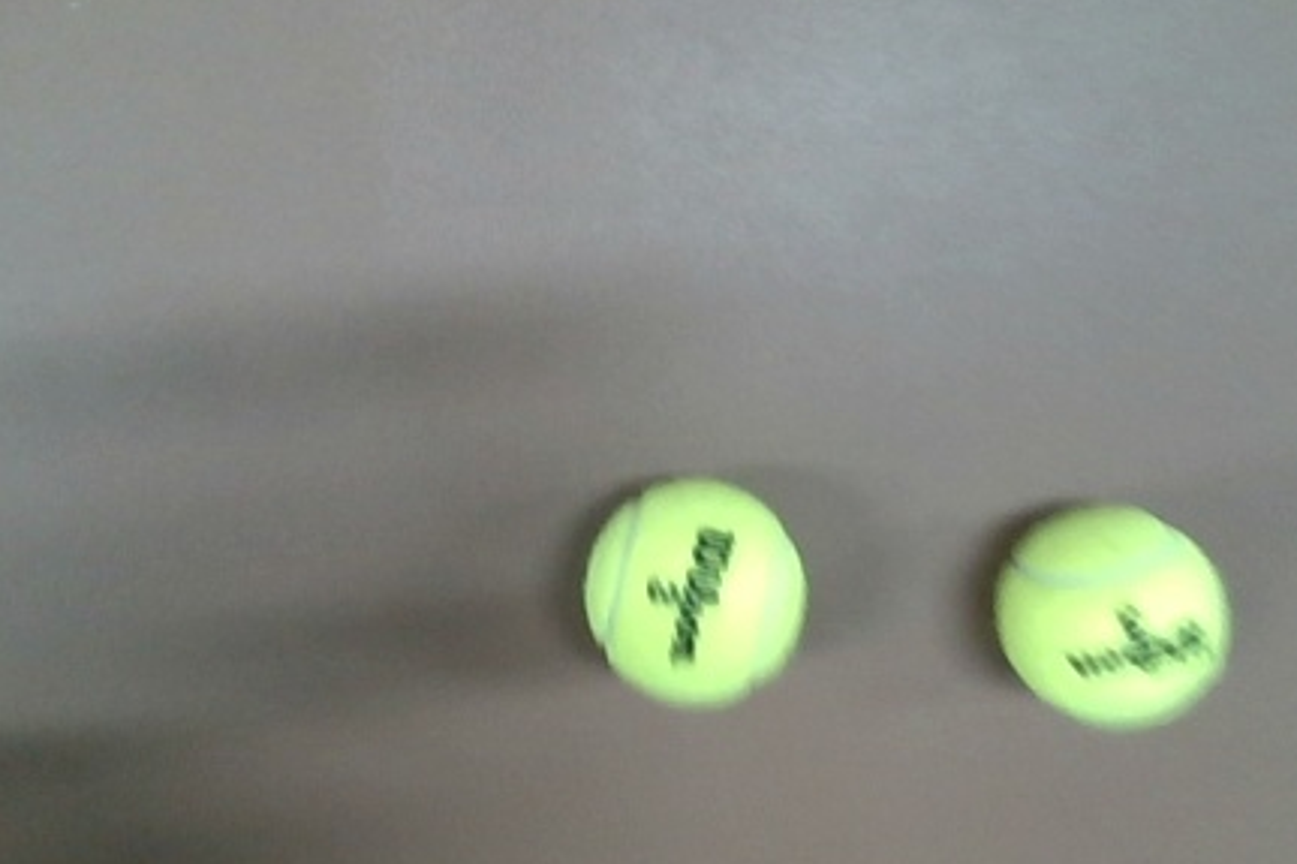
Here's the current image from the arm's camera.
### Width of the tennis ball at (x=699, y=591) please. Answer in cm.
It measures about 6cm.

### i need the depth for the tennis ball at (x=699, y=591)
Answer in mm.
Somewhere near 336mm.

